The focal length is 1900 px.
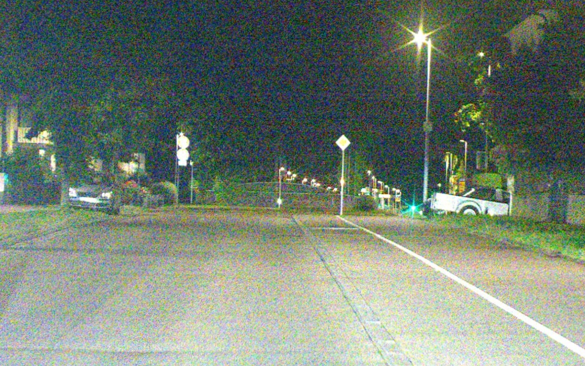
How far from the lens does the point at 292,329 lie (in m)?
17.7

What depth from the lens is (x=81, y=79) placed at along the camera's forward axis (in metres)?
54.8

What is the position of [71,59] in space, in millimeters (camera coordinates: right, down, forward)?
(-6338, -3513, 54597)

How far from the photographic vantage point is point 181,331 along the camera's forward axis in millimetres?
17386

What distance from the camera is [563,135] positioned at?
4601 centimetres

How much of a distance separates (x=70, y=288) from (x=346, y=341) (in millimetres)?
7418

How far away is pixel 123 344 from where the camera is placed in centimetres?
1619

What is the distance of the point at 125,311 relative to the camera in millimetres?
19488

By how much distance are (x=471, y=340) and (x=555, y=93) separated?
35560 mm

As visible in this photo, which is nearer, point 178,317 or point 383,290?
point 178,317

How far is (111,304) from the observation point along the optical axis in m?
20.4

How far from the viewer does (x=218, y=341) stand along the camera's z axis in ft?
53.4

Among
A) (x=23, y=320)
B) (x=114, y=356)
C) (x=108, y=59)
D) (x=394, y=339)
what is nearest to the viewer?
(x=114, y=356)

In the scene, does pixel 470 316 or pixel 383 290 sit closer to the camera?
pixel 470 316

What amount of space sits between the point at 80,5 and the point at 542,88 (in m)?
13.0

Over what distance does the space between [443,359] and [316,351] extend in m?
1.36

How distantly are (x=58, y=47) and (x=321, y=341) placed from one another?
39.5 meters

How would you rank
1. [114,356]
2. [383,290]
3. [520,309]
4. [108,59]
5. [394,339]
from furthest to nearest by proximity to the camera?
[108,59]
[383,290]
[520,309]
[394,339]
[114,356]

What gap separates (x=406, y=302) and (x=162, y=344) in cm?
516

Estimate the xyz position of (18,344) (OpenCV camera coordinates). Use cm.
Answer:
(-230, 134, 1598)

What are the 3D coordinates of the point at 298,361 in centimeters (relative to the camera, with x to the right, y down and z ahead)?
(4, 138, 1487)

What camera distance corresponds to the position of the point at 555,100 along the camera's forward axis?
2031 inches
